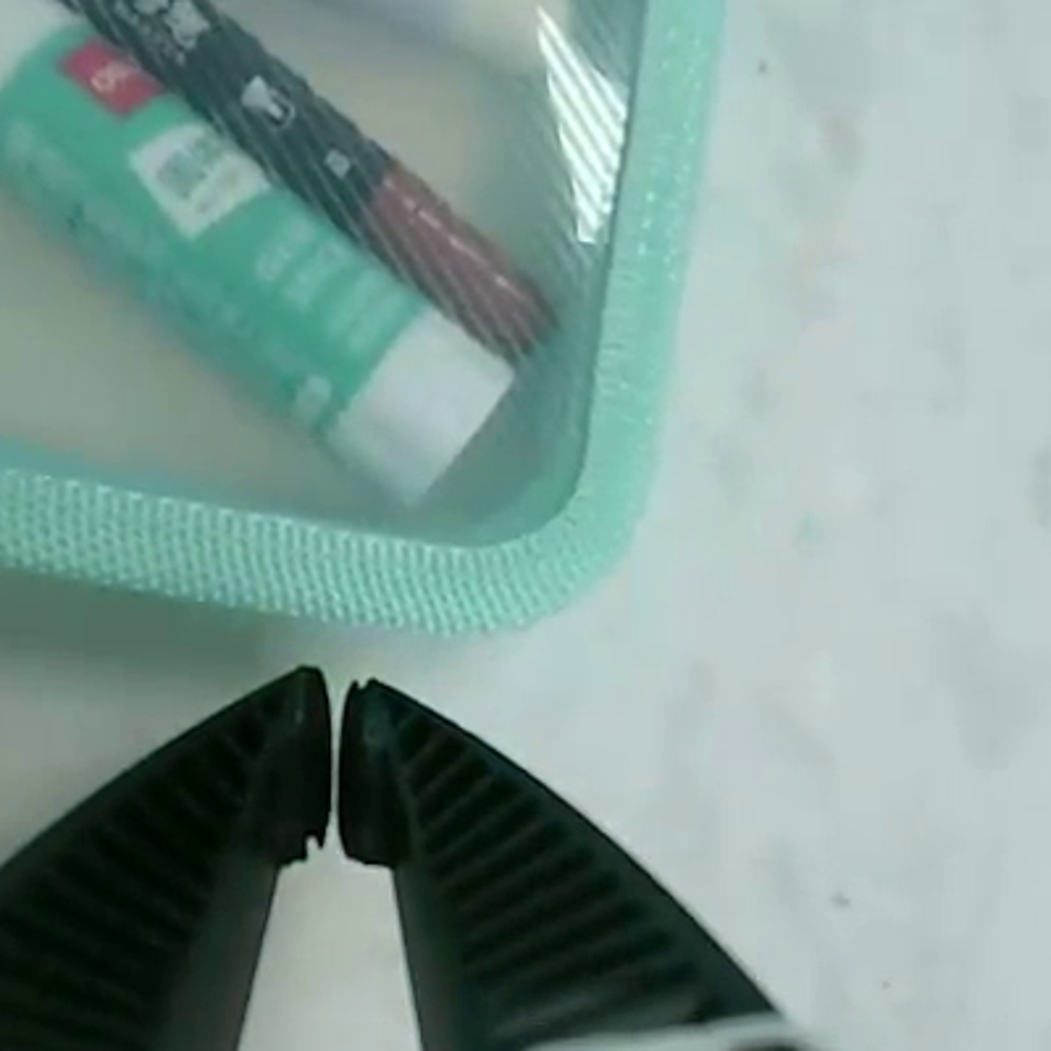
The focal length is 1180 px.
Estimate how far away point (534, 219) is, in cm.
17.7
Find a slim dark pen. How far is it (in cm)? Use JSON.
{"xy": [298, 153], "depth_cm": 16.4}
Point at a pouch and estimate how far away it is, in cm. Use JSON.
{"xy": [61, 521], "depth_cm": 14.4}
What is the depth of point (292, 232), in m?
0.161
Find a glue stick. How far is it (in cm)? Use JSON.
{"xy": [166, 206], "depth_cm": 15.8}
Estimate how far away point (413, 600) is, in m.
0.150
